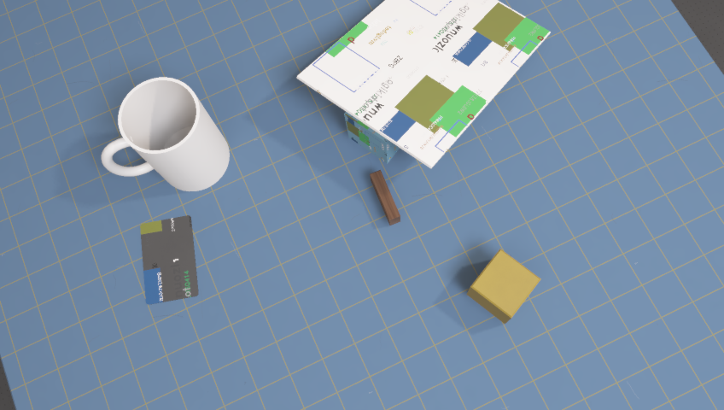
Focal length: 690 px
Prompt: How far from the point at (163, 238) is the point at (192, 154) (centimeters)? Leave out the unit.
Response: 11.5

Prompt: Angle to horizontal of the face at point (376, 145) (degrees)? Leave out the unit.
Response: 90

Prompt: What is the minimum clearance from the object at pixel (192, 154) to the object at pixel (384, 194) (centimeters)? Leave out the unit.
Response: 15.3

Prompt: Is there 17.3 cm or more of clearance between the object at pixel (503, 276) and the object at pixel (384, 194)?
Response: No.

